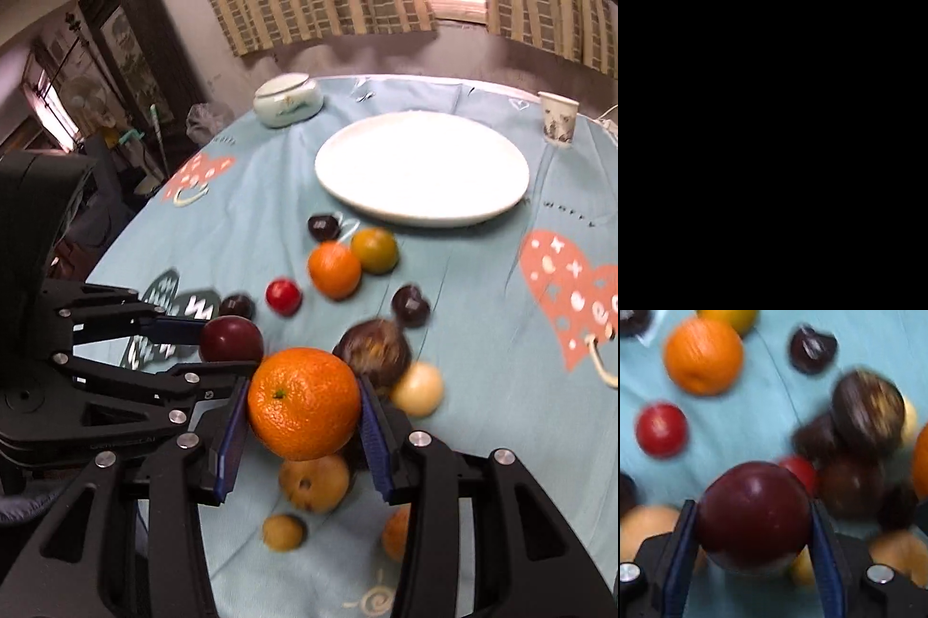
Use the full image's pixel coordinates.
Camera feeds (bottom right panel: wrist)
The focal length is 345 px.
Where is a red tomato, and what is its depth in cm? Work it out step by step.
Position in the image: (660, 430)
Edges: (651, 405), (672, 457)
Apparent size = √((672 - 651)² + (457 - 405)²) = 56 px
Real size ≈ 3.0 cm
Depth = focal length × real size / apparent size = 345 × 3.0 / 56 = 18.5 cm
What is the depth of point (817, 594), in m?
0.172
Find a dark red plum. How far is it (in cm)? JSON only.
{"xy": [753, 517], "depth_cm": 9.7}
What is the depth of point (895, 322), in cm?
24.9
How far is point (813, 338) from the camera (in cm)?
20.8
